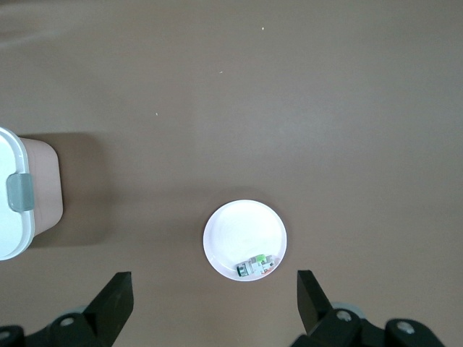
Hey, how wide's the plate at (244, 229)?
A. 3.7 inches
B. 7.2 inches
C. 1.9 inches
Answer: B. 7.2 inches
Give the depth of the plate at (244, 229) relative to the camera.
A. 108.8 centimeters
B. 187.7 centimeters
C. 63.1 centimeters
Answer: C. 63.1 centimeters
